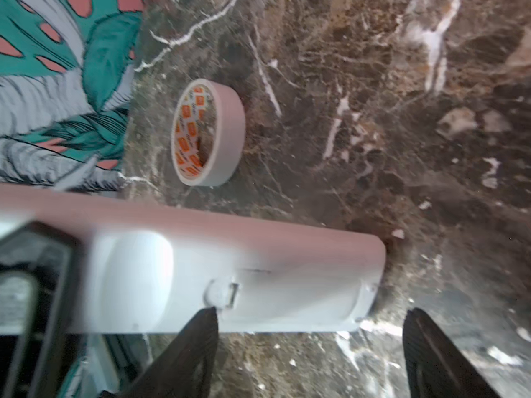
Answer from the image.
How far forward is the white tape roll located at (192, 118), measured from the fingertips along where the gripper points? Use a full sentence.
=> Projected onto the approach axis, the distance from the fingertips to the white tape roll located at (192, 118) comes to 21.7 centimeters.
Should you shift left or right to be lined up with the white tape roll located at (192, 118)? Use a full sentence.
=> Aligning the TCP with the white tape roll located at (192, 118) requires a shift to the left.
